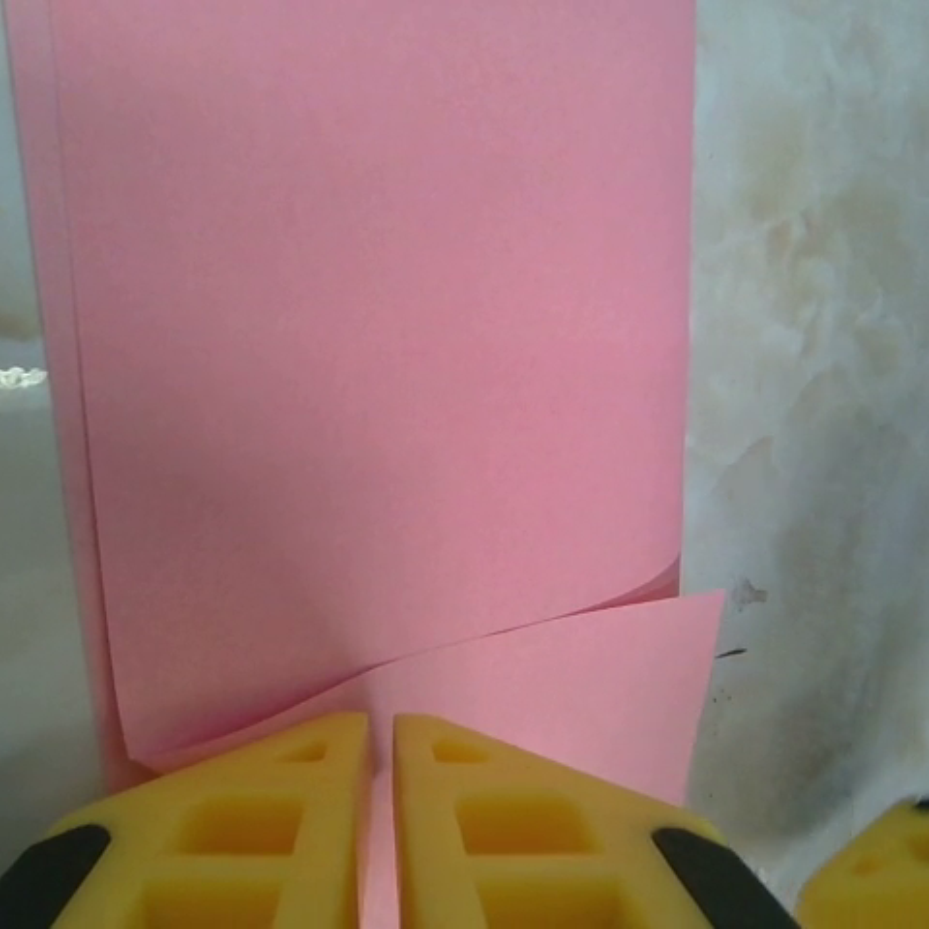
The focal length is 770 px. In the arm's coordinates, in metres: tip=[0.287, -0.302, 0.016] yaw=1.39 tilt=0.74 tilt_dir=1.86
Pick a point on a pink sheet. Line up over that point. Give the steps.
Pink sheet: at (362, 242)
Where the gripper would land: (367, 740)
Error right in the image ≈ -0.001 m
Error up in the image ≈ 0.061 m
Image right, in the arm's axes = (cos(yaw), sin(yaw)) = (cos(1.39), sin(1.39)) = (0.180, 0.984)
Image up, in the arm's axes = (-sin(yaw), cos(yaw)) = (-0.984, 0.180)
Move = error right × image right + error up × image up = -0.001 × (0.180, 0.984) + 0.061 × (-0.984, 0.180) = (-0.060, 0.010) m
Target = tip + move = (0.287, -0.302) + (-0.060, 0.010) = (0.227, -0.292) m
Length of the move = √((-0.060)² + 0.010²) = 0.061 m
Lined up before the move (within 0.02 m)? 0.061 ≥ 0.02, so no
